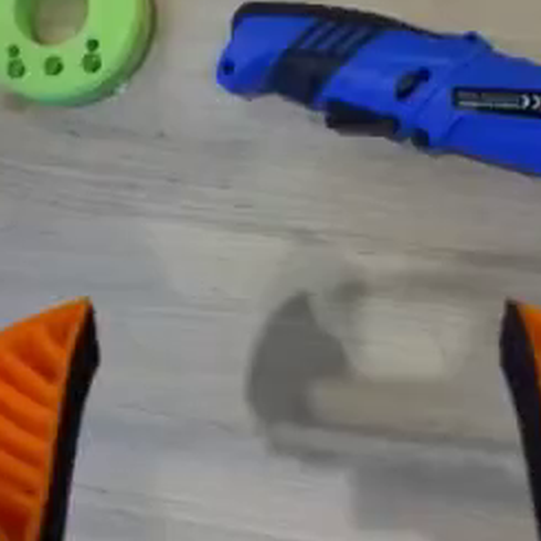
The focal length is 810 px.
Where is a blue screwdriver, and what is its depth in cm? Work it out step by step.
Position in the image: (402, 82)
Endpoints: (459, 154), (485, 40)
Span in the image = √((485 - 459)² + (154 - 40)²) = 117 px
Real span ≈ 5.1 cm
Depth = focal length × real span / span in the image = 810 × 5.1 / 117 = 35.3 cm
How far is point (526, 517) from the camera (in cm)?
38.4
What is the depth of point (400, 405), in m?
0.39
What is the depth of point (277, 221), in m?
0.40
